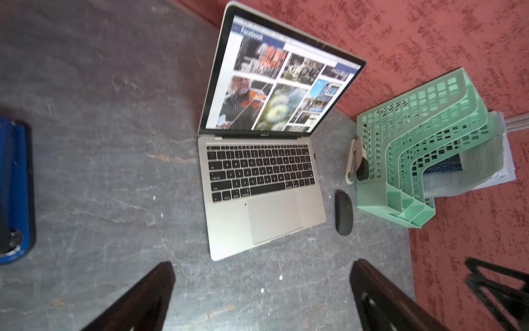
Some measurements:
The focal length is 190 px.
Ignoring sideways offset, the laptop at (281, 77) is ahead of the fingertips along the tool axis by 0.287 metres.
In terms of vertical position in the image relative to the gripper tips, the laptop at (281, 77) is further up.
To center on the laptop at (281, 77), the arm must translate right.
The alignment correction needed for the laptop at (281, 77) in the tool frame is 0.033 metres to the right and 0.068 metres up.
